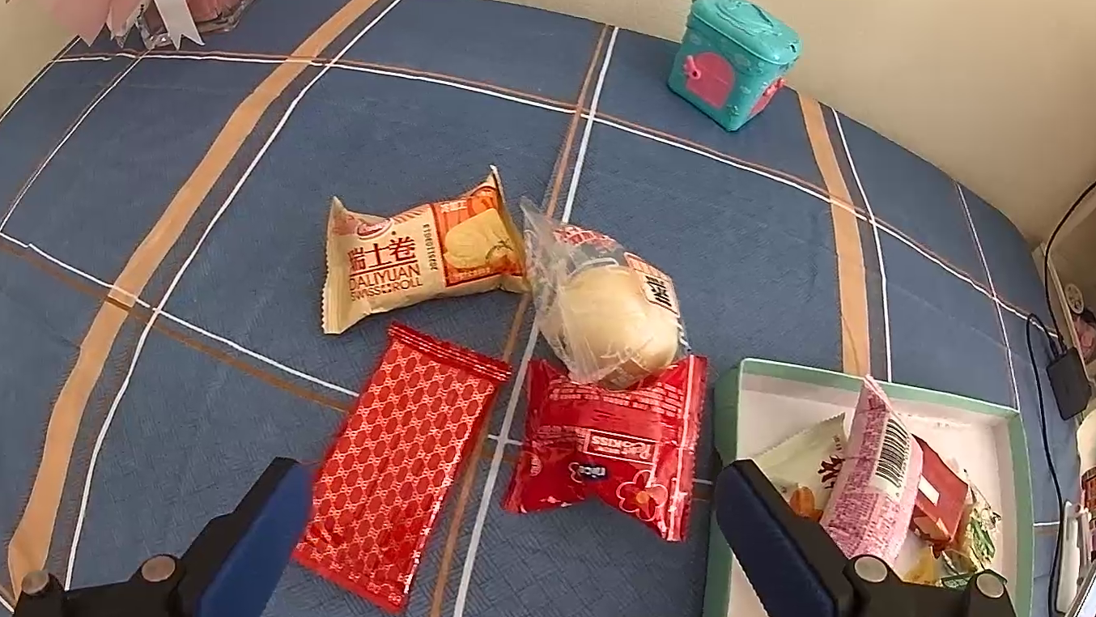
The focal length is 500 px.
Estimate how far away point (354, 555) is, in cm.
18.1
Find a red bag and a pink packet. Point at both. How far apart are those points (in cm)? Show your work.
Red bag: at (626, 448), depth ≈ 17.6 cm
Pink packet: at (869, 508), depth ≈ 15.9 cm
Gap across the image ≈ 11.4 cm
Depth gap = 17.6 - 15.9 = 1.7 cm
Total distance = √(gap across the image² + depth gap²) = √(11.4² + 1.7²) = 11.5 cm
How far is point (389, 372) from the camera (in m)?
0.214
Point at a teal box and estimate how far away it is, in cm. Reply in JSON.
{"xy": [735, 57], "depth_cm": 28.8}
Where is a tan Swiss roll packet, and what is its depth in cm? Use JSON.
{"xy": [452, 248], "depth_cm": 22.3}
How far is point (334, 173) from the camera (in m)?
0.275
